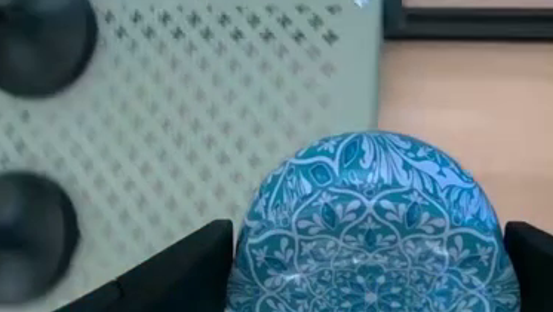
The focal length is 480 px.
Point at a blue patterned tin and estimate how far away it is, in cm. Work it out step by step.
Location: (372, 266)
Opposite edges: (233, 267), (513, 267)
Apparent size = 513 - 233 = 280 px
Physical size ≈ 5.5 cm
Distance from the camera = focal length · physical size / apparent size = 480 · 5.5 / 280 = 9.4 cm
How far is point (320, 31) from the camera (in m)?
0.238
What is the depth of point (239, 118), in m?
0.236
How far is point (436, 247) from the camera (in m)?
0.091
